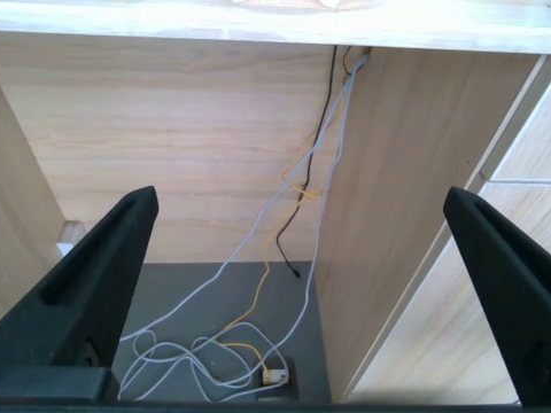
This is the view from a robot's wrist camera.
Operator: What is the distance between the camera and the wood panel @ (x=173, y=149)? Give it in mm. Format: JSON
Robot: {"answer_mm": 958}
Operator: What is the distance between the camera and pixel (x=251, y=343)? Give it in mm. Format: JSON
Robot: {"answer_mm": 1099}
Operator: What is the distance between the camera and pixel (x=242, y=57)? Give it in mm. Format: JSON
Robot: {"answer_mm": 806}
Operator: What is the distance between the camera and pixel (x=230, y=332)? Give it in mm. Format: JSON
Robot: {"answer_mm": 1117}
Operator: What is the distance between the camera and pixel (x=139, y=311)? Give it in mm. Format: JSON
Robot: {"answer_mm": 1154}
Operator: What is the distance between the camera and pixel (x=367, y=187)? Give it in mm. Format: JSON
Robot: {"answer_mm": 747}
